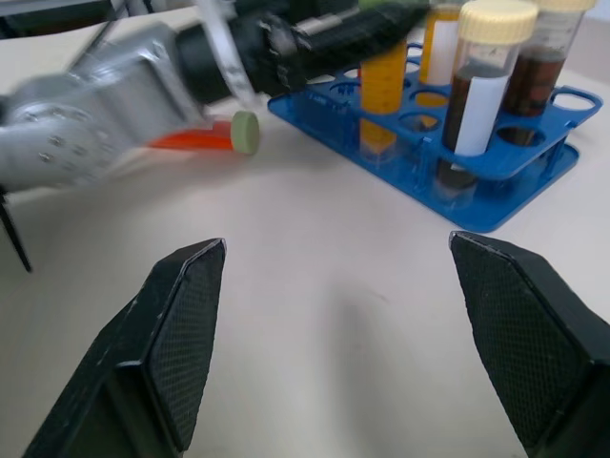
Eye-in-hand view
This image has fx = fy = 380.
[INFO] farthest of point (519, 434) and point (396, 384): point (396, 384)
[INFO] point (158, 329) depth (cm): 6.2
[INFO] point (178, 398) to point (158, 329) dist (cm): 1.4
